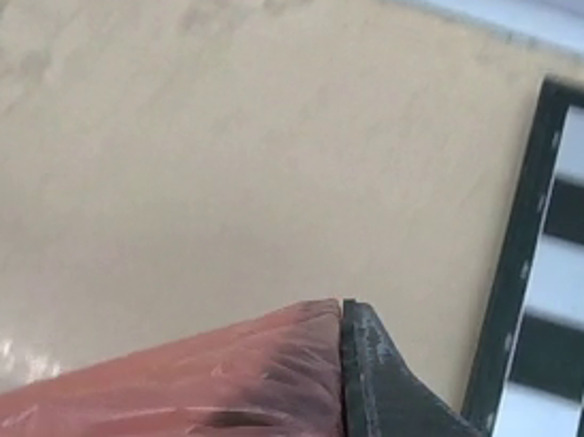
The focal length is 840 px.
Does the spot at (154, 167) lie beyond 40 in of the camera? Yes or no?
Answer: No.
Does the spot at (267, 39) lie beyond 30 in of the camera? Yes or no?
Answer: No.
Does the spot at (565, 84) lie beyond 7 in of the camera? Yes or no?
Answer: Yes.
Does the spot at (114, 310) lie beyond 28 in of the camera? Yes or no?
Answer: No.
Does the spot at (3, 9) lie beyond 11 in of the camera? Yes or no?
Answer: Yes.
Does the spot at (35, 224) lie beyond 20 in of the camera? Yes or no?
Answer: No.
